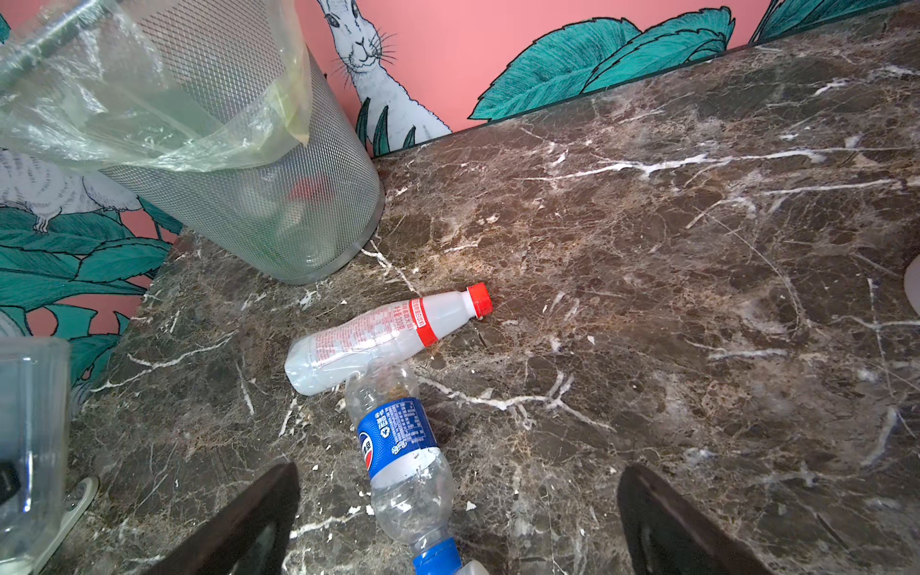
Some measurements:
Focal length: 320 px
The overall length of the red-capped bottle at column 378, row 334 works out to 20.2 cm.
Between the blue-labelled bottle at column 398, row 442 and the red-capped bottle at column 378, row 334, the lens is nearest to the blue-labelled bottle.
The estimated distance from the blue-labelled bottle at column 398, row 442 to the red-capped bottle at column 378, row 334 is 9.5 cm.
